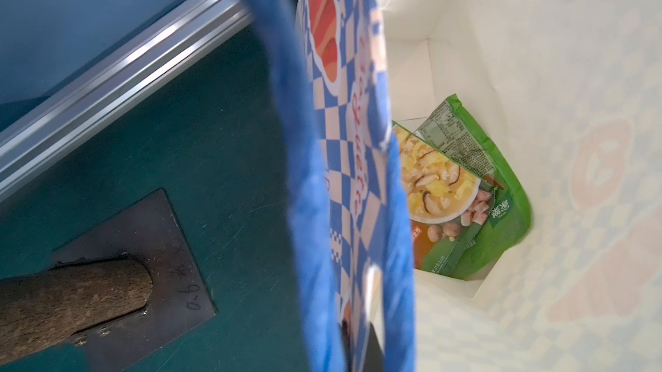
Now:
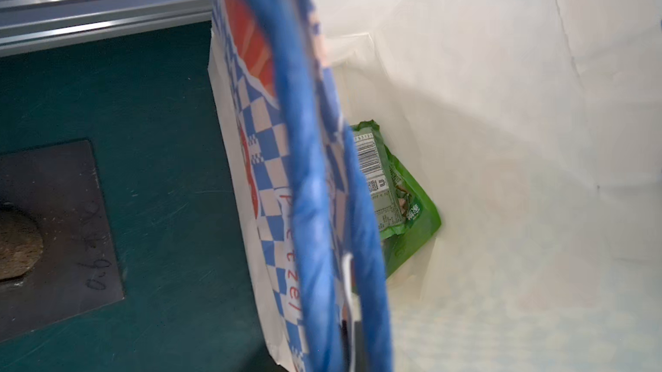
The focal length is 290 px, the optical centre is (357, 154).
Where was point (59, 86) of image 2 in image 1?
[134, 152]
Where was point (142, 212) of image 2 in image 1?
[212, 239]
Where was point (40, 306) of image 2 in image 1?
[161, 328]
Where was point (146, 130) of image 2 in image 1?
[199, 168]
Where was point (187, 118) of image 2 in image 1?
[228, 147]
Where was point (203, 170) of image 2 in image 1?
[251, 190]
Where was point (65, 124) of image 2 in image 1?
[144, 180]
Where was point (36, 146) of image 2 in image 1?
[131, 203]
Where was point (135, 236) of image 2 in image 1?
[213, 261]
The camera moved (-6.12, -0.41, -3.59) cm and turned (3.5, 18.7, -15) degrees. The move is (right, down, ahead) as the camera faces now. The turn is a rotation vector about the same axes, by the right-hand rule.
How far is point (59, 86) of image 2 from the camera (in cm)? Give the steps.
In image 1: (134, 152)
Lens distortion: small
Without the rotation = (134, 152) rotated by (-3.5, -18.7, 15) degrees = (-63, 75)
Shift in x = -63 - 59 = -122 px
Pixels from centre = -63 - 357 = -420 px
Depth = (focal length * move right - pixels from centre * move ahead) / shift = (290 * (-6.12) - (-420) * (-3.59)) / (-122) = (-1774.8 - 1507.8) / (-122) = -3282.6 / (-122) = 26.9 cm
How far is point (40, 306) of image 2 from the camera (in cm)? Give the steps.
In image 1: (161, 328)
Lens distortion: small, but non-square pixels can throw off triangulation
Depth ≈ 24.3 cm
